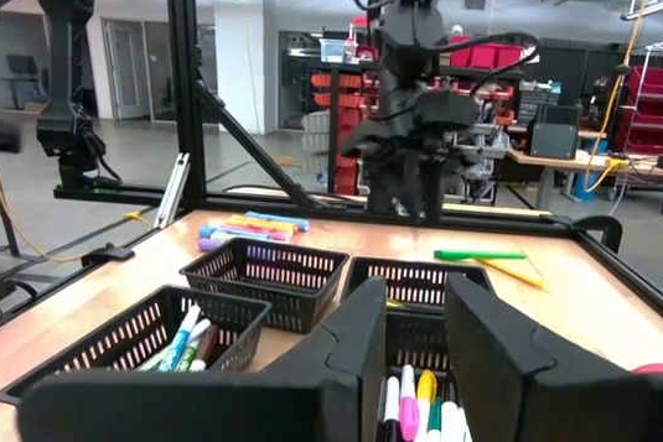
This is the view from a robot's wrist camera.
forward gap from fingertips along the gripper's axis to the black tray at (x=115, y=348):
6.7 inches
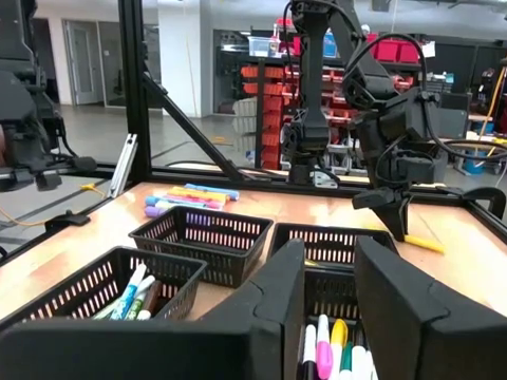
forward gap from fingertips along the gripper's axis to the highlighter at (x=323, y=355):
5.2 inches
